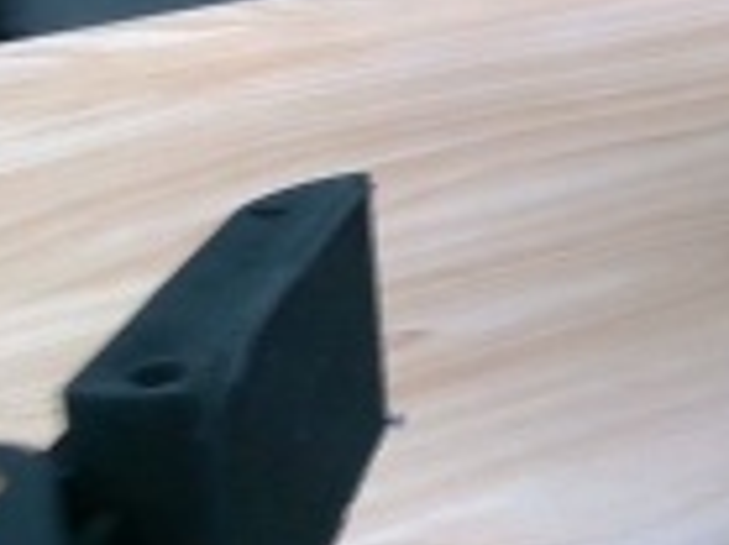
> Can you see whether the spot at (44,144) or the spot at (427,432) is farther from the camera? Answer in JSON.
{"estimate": "spot at (44,144)"}
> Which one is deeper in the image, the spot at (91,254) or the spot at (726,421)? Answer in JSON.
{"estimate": "spot at (91,254)"}
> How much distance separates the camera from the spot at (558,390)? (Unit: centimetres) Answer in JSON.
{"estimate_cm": 27.2}
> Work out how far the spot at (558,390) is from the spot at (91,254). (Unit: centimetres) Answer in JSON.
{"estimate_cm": 13.6}
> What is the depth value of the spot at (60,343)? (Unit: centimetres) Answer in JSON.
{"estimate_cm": 30.8}
